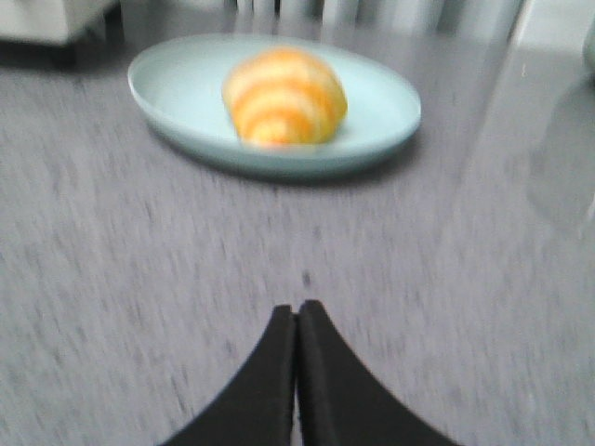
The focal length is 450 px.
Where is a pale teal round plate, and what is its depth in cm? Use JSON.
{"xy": [177, 76], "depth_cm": 37.0}
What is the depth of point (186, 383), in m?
0.160
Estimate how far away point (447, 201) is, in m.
0.282
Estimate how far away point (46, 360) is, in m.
0.160
